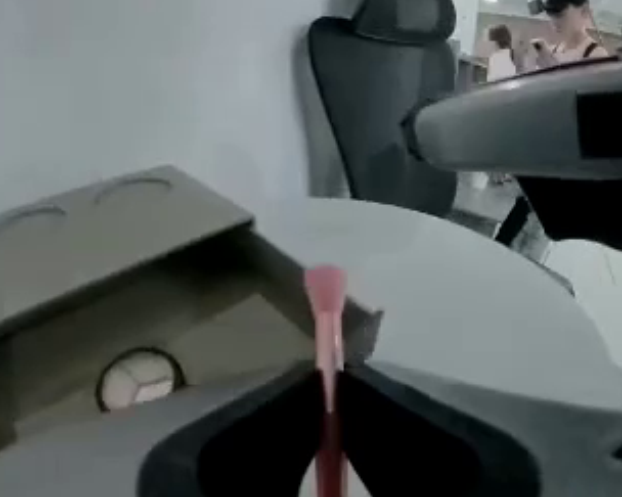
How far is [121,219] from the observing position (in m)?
0.236

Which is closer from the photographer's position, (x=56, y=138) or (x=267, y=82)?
(x=56, y=138)

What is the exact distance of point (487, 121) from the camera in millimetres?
85

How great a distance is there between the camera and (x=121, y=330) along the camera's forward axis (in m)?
0.200

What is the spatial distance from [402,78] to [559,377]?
2.147ft

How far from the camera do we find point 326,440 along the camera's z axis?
10.3cm

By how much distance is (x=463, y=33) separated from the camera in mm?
1314

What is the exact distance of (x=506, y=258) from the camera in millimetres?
300

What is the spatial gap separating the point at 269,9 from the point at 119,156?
331 millimetres

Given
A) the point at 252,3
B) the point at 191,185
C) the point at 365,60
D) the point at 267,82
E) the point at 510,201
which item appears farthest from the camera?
the point at 510,201

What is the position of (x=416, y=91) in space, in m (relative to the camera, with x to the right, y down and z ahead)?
(0.252, -0.378, 0.656)

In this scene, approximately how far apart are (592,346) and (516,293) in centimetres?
8.4

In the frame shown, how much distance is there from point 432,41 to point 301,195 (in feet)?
1.697

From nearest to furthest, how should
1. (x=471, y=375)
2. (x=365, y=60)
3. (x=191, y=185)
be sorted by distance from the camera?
(x=471, y=375) < (x=191, y=185) < (x=365, y=60)

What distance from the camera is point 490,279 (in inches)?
10.89

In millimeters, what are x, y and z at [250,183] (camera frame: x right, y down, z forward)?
(-108, -115, 534)

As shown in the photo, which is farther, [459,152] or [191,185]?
[191,185]

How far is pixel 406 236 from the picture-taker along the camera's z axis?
33.4 cm

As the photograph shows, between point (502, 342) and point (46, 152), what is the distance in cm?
46.3

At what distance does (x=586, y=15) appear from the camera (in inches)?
31.32

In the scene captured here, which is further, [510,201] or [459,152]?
[510,201]

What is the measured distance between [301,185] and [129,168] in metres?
0.378

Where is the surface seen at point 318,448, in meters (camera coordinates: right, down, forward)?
(0.002, 0.073, 0.103)
